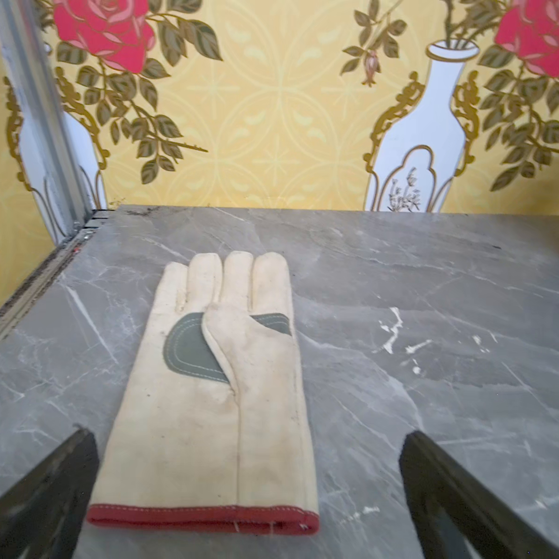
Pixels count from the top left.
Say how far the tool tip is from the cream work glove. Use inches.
5.5
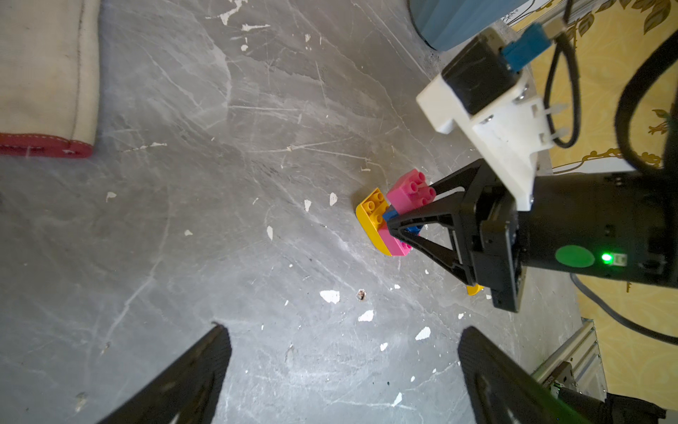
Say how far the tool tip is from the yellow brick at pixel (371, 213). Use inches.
6.1
